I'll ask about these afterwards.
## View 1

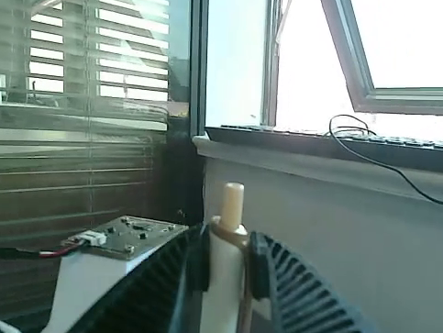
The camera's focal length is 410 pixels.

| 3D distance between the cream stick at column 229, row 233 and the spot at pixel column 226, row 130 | 55.4 centimetres. |
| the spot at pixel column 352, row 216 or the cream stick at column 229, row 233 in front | The cream stick at column 229, row 233. |
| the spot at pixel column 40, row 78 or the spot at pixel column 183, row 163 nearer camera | The spot at pixel column 40, row 78. |
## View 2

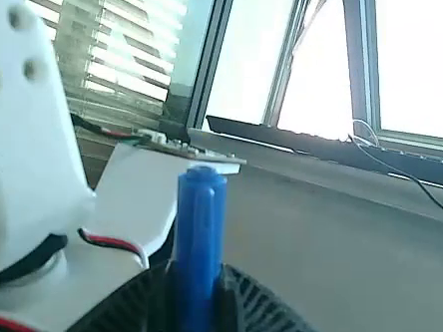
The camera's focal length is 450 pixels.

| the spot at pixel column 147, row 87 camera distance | 77.6 centimetres. |
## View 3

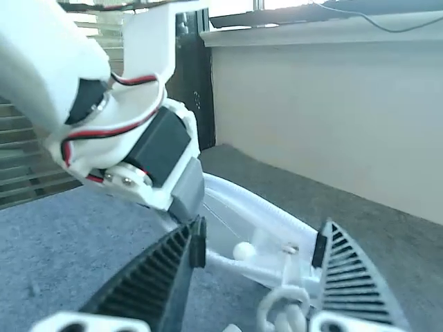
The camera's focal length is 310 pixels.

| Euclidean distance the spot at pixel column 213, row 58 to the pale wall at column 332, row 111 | 35.2 centimetres. |
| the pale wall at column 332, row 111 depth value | 54.3 centimetres. |
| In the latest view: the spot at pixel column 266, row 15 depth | 56.1 centimetres. |
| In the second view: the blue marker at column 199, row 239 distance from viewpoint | 11.7 centimetres. |
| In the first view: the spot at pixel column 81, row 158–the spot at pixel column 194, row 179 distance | 20.5 centimetres. |
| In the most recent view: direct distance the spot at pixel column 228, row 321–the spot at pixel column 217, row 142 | 57.3 centimetres. |
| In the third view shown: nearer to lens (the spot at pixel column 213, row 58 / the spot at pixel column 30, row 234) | The spot at pixel column 30, row 234. |
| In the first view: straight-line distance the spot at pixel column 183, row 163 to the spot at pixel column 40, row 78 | 27.6 centimetres. |
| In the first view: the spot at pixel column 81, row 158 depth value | 70.4 centimetres. |
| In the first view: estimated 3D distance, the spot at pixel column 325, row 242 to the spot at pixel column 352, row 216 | 6.2 centimetres. |
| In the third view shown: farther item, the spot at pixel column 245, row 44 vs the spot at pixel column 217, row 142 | The spot at pixel column 217, row 142. |
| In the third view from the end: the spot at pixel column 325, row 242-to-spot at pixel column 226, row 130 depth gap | 11.1 centimetres. |
